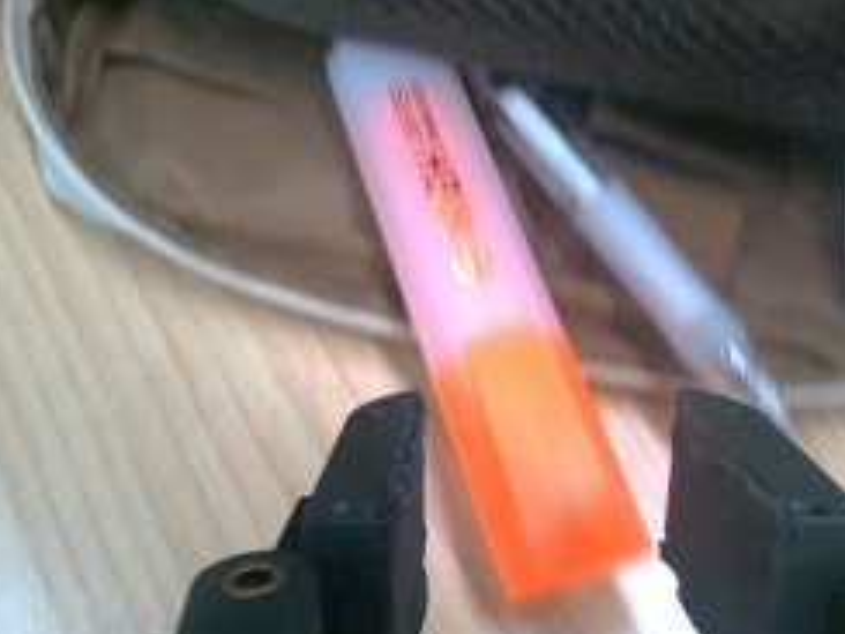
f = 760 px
Query: How wide does the hand have to open to take the orange highlighter? Report lengths in cm.
Result: 2.5 cm
Query: Please report the distance between the lens and the white pen. Report lengths in cm.
Result: 14.0 cm
Query: How far back from the lens is the orange highlighter? Report lengths in cm.
Result: 12.6 cm
